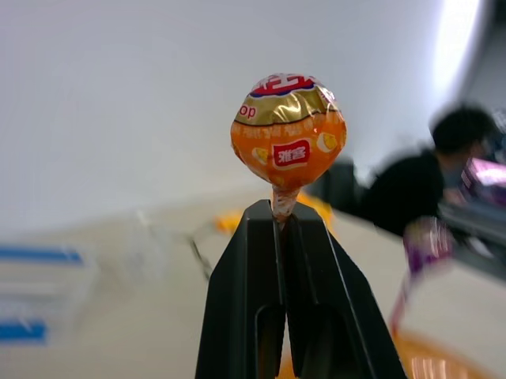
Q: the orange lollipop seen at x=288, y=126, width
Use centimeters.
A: About 2.8 centimeters, judging by the image.
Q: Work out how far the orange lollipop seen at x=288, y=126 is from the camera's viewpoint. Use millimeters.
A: I'd estimate 77 millimeters.
